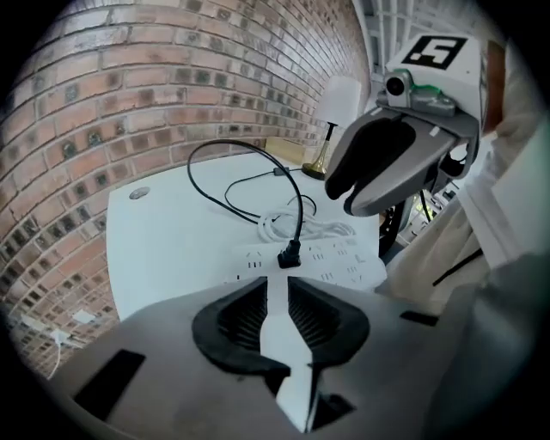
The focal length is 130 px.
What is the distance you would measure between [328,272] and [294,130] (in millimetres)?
881

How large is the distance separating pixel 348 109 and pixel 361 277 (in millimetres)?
486

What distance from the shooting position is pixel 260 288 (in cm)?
9.6

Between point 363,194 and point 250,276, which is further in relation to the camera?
point 250,276

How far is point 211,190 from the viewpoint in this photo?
297mm

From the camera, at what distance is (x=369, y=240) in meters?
0.264

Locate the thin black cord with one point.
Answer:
(298, 223)

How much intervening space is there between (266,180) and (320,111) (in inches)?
11.80

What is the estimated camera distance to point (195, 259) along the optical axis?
16.1 cm

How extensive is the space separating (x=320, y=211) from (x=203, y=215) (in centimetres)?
26.4

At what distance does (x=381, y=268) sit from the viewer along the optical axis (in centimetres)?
16.1

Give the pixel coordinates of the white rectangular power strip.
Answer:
(339, 263)

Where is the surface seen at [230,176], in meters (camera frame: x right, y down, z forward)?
(-0.133, -0.115, 0.366)

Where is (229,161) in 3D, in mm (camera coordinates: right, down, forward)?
(-175, -201, 455)

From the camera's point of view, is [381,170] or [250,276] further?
[250,276]

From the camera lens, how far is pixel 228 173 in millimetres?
381

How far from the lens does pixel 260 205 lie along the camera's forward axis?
284mm

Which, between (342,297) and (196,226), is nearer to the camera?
(342,297)

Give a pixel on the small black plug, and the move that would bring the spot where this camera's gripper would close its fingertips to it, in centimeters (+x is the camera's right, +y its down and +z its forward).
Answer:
[290, 253], offset (1.0, -0.9, 3.3)

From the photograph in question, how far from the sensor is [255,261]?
0.508ft
